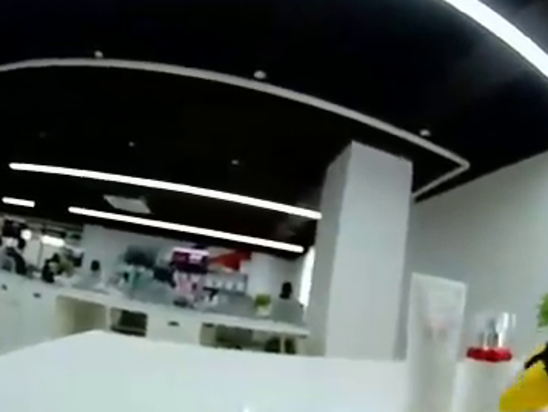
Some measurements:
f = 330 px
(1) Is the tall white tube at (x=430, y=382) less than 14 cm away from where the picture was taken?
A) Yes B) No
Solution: B)
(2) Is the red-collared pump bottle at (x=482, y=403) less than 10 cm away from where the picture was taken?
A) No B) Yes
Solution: A)
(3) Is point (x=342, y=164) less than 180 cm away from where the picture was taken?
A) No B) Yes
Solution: A)
